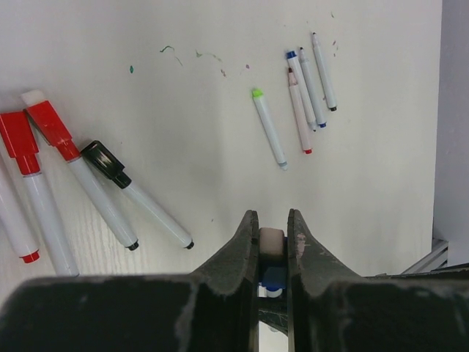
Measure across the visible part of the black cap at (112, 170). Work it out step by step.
Physical size ≈ 3.4 cm
Edges: (87, 145), (127, 185)
Size in the image = √((127 - 87)² + (185 - 145)²) = 57 px
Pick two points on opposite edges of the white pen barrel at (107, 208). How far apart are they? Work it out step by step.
Physical size ≈ 6.6 cm
Edges: (74, 160), (132, 245)
Size in the image = √((132 - 74)² + (245 - 160)²) = 103 px
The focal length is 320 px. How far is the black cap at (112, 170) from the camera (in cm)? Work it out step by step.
Distance from the camera = focal length · physical size / size in the image = 320 · 3.4 / 57 = 19.1 cm
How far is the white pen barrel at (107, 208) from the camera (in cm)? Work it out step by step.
Distance from the camera = focal length · physical size / size in the image = 320 · 6.6 / 103 = 20.5 cm
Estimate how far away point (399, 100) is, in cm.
46.7
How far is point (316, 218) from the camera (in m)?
0.362
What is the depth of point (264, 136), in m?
0.297
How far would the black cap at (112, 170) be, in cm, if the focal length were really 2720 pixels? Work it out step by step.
Distance from the camera = focal length · physical size / size in the image = 2720 · 3.4 / 57 = 162.2 cm
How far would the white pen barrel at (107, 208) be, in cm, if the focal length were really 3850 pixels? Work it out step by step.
Distance from the camera = focal length · physical size / size in the image = 3850 · 6.6 / 103 = 246.7 cm
